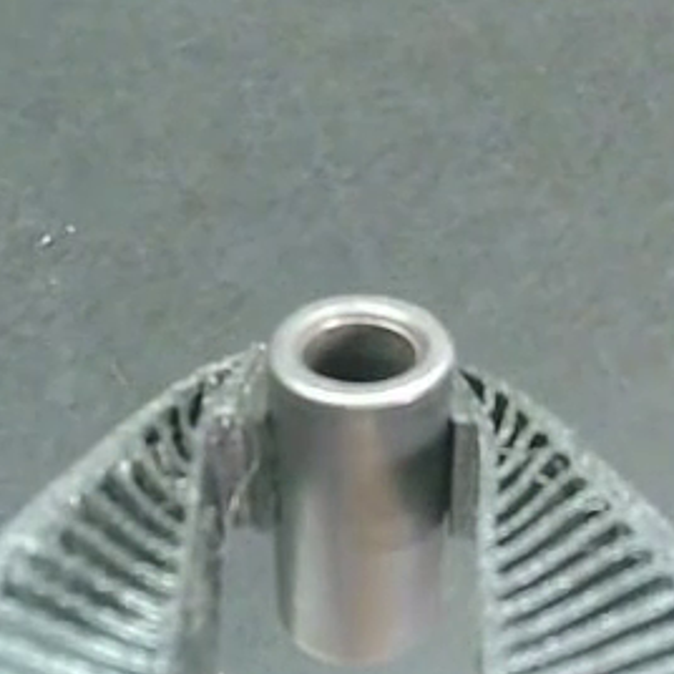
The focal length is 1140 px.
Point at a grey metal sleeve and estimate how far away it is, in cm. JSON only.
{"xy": [358, 469], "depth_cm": 12.0}
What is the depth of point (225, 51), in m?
0.24
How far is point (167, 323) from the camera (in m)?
0.23
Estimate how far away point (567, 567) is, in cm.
9.8
